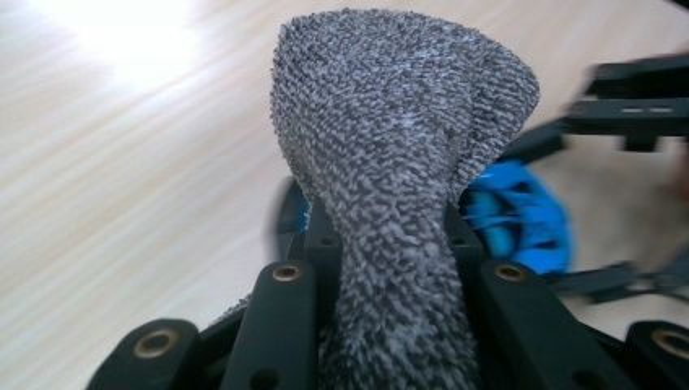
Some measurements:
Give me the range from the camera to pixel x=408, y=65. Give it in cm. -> Somewhere near 10 cm.
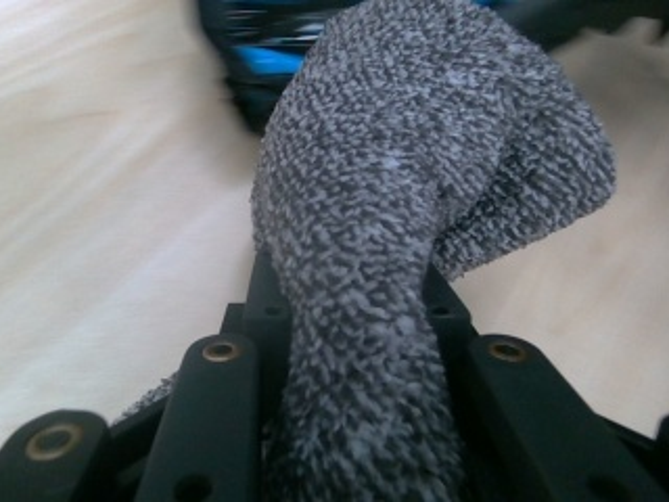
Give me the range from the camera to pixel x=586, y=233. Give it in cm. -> Somewhere near 20 cm.
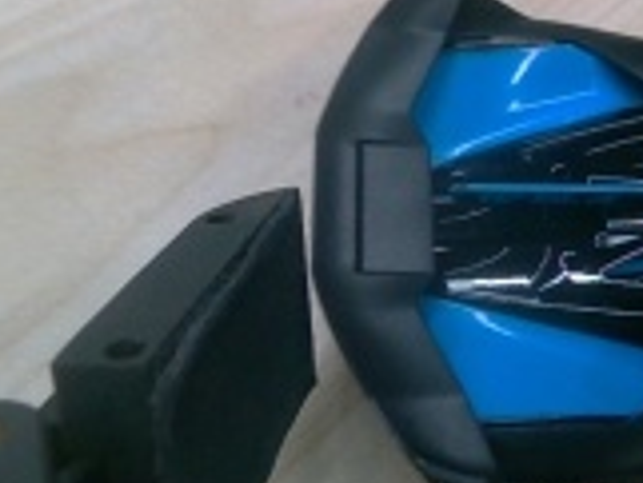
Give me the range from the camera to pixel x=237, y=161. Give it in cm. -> Somewhere near 14 cm.
